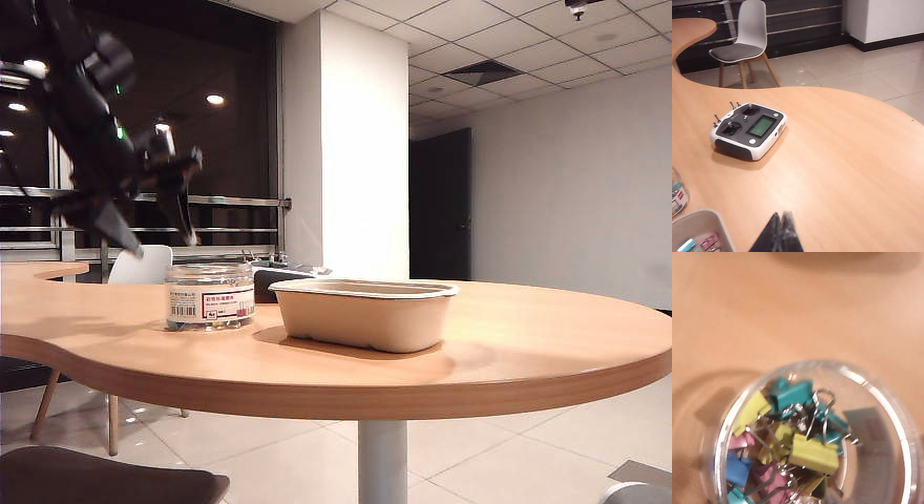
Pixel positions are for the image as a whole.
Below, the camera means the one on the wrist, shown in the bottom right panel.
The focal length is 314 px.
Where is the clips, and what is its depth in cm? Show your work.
Position in the image: (811, 452)
Edge pixels: (791, 448), (839, 462)
Apparent size = sqrt((839 - 791)**2 + (462 - 448)**2) = 50 px
Actual size ~ 2.7 cm
Depth = focal length * actual size / apparent size = 314 * 2.7 / 50 = 17.0 cm
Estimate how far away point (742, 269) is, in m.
0.22
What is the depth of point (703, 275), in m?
0.21
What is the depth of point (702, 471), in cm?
18.5
